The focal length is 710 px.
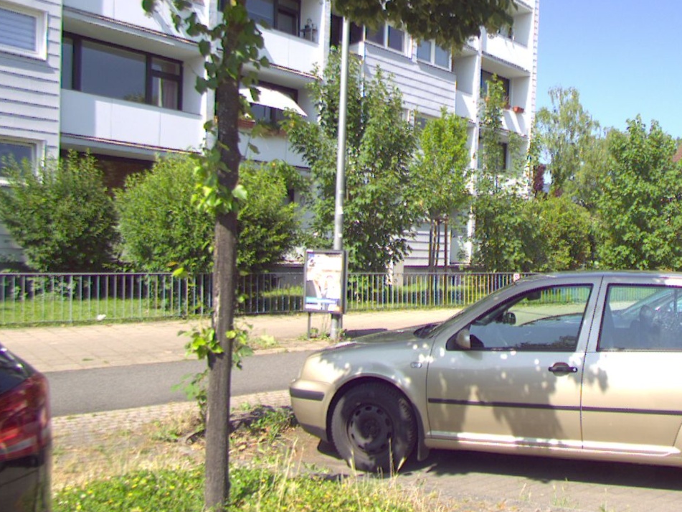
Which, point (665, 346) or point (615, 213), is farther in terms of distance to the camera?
point (615, 213)

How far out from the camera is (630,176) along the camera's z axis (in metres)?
25.6

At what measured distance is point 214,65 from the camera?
371 cm

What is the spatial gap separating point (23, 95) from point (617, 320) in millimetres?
13853

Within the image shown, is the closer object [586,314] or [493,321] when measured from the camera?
[586,314]

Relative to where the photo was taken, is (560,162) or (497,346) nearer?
(497,346)

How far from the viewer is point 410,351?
506 centimetres

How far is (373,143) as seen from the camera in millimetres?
15553

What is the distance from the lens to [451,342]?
499 cm

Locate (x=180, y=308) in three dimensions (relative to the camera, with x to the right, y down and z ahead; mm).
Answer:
(-2786, 887, 12897)

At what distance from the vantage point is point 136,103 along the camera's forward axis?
1746 cm

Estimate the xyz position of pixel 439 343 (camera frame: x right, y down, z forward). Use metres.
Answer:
(0.70, 0.59, 4.95)

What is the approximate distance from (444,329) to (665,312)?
1.67m

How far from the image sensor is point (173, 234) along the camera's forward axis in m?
12.6

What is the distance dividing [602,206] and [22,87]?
20.1m

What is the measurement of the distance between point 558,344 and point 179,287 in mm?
9586

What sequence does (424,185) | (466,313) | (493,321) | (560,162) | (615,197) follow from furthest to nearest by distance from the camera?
(560,162), (615,197), (424,185), (493,321), (466,313)

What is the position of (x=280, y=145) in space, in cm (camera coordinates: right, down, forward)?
(-164, -300, 2047)

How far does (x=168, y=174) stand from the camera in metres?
13.7

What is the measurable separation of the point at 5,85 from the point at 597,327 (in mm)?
14262

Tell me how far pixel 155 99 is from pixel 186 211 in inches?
341

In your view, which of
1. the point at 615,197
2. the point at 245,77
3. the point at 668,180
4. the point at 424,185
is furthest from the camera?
the point at 615,197

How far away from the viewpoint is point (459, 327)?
16.2 ft
